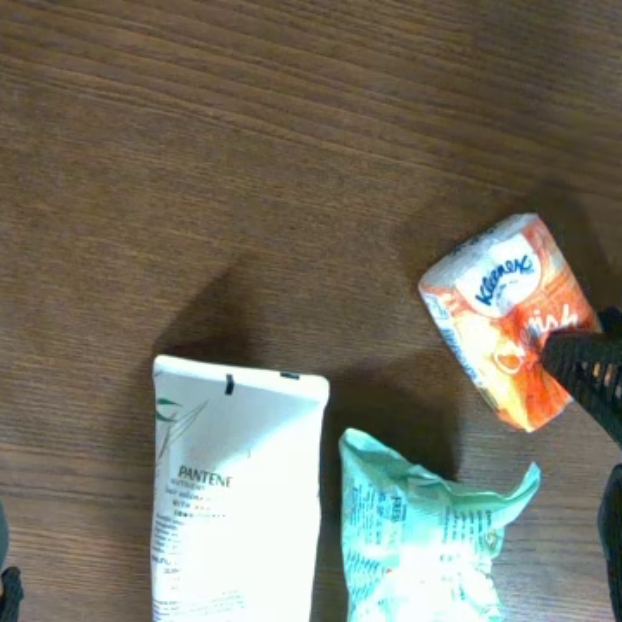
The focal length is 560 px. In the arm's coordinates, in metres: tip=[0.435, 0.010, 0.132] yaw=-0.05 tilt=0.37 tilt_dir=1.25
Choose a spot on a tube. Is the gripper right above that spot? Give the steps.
Tube: at (237, 413)
Going straight down, the gripper lands at: (256, 375)
Error right in the image ≈ -0.006 m
Error up in the image ≈ -0.013 m
Image right, in the arm's axes = (cos(yaw), sin(yaw)) = (cos(-0.05), sin(-0.05)) = (0.999, -0.050)
Image up, in the arm's axes = (-sin(yaw), cos(yaw)) = (0.050, 0.999)
Move = error right × image right + error up × image up = -0.006 × (0.999, -0.050) + (-0.013) × (0.050, 0.999) = (-0.007, -0.013) m
Target = tip + move = (0.435, 0.010) + (-0.007, -0.013) = (0.428, -0.003) m
Distance to move = √((-0.007)² + (-0.013)²) = 0.015 m
Lined up (within 0.02 m)? 0.015 < 0.02, so yes
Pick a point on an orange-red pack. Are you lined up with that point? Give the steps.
Orange-red pack: at (501, 294)
Going straight down, the gripper lands at: (256, 375)
Error right in the image ≈ 0.095 m
Error up in the image ≈ 0.030 m
Image right, in the arm's axes = (cos(yaw), sin(yaw)) = (cos(-0.05), sin(-0.05)) = (0.999, -0.050)
Image up, in the arm's axes = (-sin(yaw), cos(yaw)) = (0.050, 0.999)
Move = error right × image right + error up × image up = 0.095 × (0.999, -0.050) + 0.030 × (0.050, 0.999) = (0.096, 0.025) m
Target = tip + move = (0.435, 0.010) + (0.096, 0.025) = (0.531, 0.035) m
Distance to move = √(0.096² + 0.025²) = 0.099 m
Lined up (within 0.02 m)? 0.099 ≥ 0.02, so no
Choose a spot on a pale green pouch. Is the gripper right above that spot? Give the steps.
Pale green pouch: at (424, 524)
Going straight down, the gripper lands at: (256, 375)
Error right in the image ≈ 0.061 m
Error up in the image ≈ -0.053 m
Image right, in the arm's axes = (cos(yaw), sin(yaw)) = (cos(-0.05), sin(-0.05)) = (0.999, -0.050)
Image up, in the arm's axes = (-sin(yaw), cos(yaw)) = (0.050, 0.999)
Move = error right × image right + error up × image up = 0.061 × (0.999, -0.050) + (-0.053) × (0.050, 0.999) = (0.058, -0.056) m
Target = tip + move = (0.435, 0.010) + (0.058, -0.056) = (0.493, -0.046) m
Distance to move = √(0.058² + (-0.056)²) = 0.081 m
Lined up (within 0.02 m)? 0.081 ≥ 0.02, so no
